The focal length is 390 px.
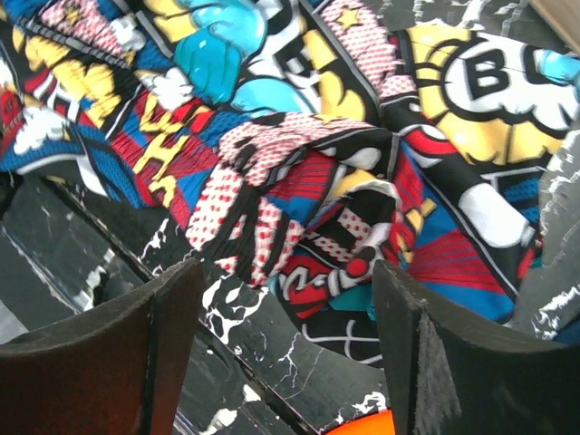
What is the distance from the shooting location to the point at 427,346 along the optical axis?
0.082m

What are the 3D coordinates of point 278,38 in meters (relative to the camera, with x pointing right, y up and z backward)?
(-0.007, 0.112, -0.247)

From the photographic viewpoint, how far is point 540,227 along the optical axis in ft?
0.765

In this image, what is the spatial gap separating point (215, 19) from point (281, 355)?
23.3 cm

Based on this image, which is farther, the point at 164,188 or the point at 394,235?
the point at 164,188

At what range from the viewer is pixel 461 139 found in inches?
9.53

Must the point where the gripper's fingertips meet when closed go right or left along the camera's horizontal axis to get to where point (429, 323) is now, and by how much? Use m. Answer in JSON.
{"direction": "right", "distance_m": 0.031}

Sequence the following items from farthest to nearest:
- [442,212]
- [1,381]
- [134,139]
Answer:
[134,139], [442,212], [1,381]

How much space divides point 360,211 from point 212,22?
0.149 metres

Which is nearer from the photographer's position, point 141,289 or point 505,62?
point 141,289

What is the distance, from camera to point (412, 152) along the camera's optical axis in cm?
21.9

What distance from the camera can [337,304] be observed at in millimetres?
203

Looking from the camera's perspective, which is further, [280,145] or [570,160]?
[570,160]

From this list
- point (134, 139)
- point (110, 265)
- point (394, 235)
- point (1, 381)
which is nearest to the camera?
point (1, 381)

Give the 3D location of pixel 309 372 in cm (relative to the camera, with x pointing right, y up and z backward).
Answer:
(1.4, -11.3, -28.4)

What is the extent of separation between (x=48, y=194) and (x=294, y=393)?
27.6 cm

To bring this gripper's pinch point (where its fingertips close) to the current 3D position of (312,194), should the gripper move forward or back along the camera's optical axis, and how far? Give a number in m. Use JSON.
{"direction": "forward", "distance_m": 0.052}

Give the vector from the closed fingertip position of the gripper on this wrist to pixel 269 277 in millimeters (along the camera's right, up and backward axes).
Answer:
(-9, -12, -52)

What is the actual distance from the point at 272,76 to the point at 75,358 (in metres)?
0.209

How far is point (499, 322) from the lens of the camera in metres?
0.202

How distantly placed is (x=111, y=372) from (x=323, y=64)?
0.754 ft

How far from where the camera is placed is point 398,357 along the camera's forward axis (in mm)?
107

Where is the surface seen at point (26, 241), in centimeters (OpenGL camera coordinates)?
(-24.1, -2.2, -36.7)

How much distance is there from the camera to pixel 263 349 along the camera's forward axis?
0.295 metres

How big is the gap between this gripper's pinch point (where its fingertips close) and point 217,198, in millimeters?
70

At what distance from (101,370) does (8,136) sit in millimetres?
345

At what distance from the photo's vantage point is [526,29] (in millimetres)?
235
